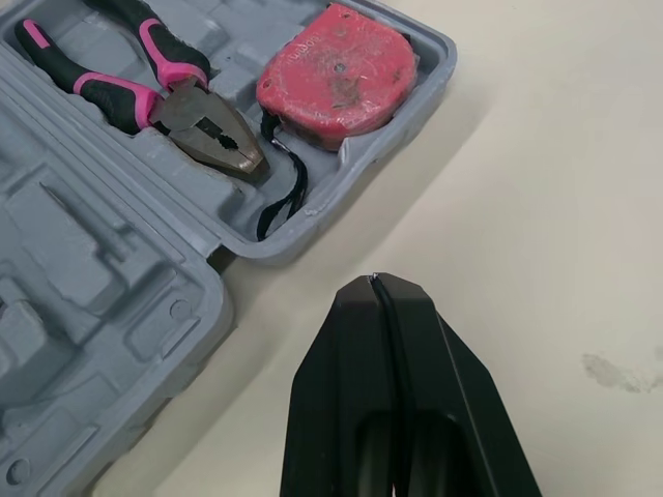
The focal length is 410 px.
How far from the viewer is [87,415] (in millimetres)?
136

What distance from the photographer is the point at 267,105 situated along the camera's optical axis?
0.16 m

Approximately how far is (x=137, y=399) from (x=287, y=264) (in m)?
0.07

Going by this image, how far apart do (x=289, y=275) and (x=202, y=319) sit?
36 mm

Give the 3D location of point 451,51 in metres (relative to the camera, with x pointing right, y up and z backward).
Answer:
(0.045, 0.078, -0.157)

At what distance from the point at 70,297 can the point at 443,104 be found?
0.16 metres

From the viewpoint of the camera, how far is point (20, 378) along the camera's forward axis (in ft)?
0.44

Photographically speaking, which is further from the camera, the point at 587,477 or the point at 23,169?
the point at 23,169

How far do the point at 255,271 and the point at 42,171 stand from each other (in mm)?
99

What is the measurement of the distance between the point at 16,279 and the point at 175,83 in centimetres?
9.9

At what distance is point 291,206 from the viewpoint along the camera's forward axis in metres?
0.16

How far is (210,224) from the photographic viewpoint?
0.14 meters

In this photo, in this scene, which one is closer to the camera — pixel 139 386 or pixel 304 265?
pixel 139 386

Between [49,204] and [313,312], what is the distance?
0.11m

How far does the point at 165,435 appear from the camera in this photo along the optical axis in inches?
5.36

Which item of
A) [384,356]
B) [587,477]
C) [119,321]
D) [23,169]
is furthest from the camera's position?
[23,169]

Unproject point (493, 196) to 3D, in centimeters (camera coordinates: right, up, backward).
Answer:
(6.2, 2.1, -15.7)

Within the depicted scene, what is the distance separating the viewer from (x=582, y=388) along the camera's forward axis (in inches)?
5.13

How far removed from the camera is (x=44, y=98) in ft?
0.58

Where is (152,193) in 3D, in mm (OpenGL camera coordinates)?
(-68, 22, -153)

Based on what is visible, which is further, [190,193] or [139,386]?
[190,193]

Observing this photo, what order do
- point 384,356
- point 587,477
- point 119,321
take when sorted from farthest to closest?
point 119,321 > point 587,477 > point 384,356

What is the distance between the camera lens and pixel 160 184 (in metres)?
0.15
